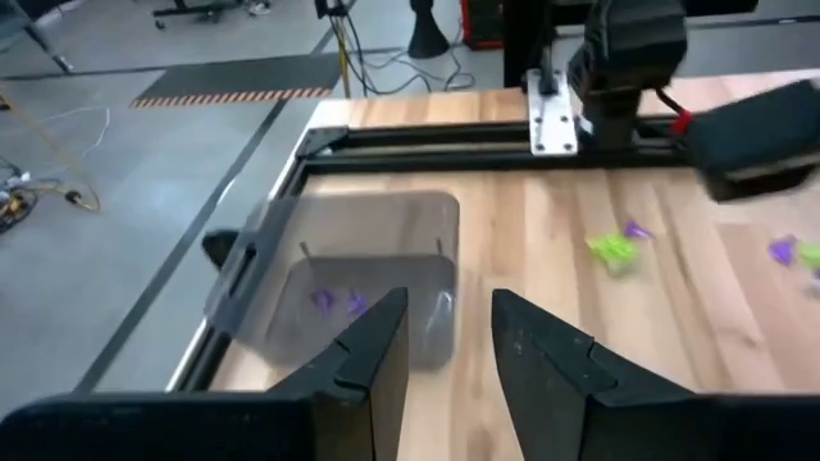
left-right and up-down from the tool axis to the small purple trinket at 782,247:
right: 31.2 cm; down: 7.8 cm
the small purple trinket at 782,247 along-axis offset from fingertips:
23.9 cm
